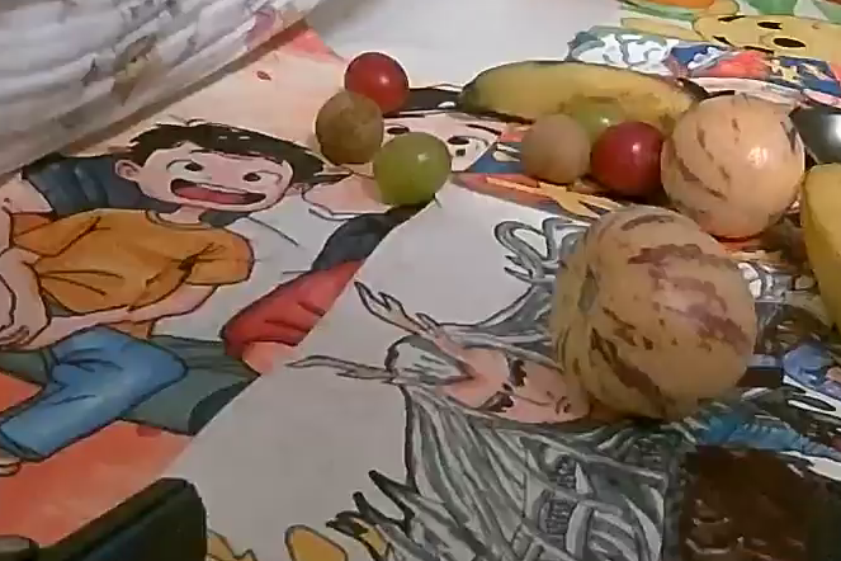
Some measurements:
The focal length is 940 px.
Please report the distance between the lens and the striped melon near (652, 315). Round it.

approximately 0.21m

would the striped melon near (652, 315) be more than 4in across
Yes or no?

no

